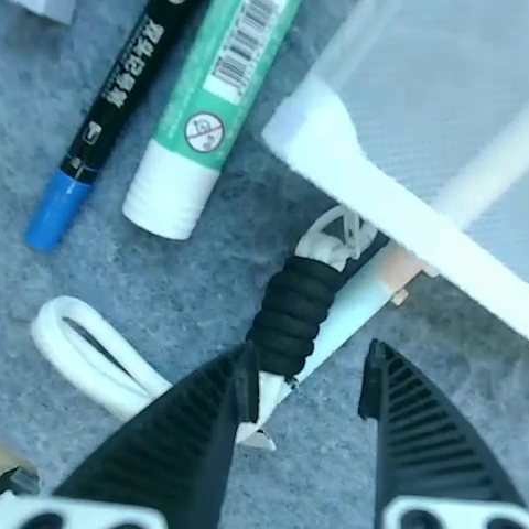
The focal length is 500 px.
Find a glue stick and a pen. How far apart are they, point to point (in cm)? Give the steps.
Glue stick: pixel (240, 33), depth ≈ 11.9 cm
Pen: pixel (162, 21), depth ≈ 12.9 cm
Offset across the image ≈ 2.3 cm
Depth offset = 12.9 − 11.9 = 1.0 cm
Straight-line distance = √(offset across the image² + depth offset²) = √(2.3² + 1.0²) = 2.5 cm
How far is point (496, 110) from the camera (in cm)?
13.3
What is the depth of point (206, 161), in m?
0.128
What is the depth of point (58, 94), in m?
0.140
